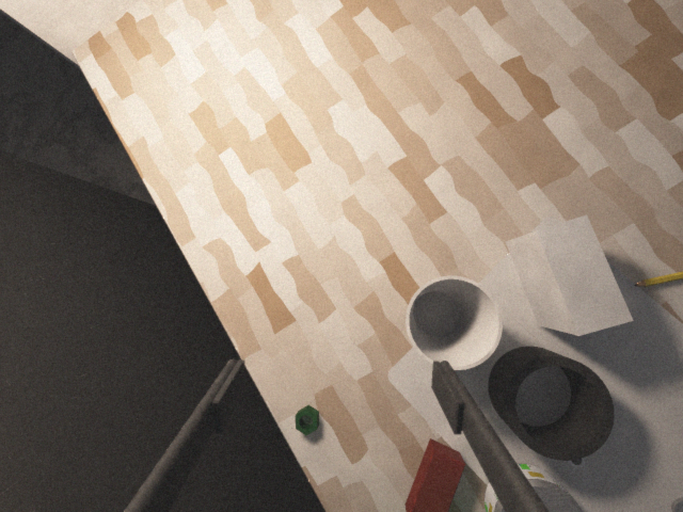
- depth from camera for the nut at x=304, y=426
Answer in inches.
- Its depth is about 14.0 in.
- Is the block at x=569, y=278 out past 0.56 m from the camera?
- No.
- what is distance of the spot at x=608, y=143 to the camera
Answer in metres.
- Close to 0.347 m.
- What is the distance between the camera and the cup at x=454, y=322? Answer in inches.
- 13.6 in.
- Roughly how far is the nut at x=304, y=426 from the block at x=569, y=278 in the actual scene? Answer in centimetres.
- The distance is about 31.9 cm.
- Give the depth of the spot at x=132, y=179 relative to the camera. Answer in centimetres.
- Looks like 122.2 cm.
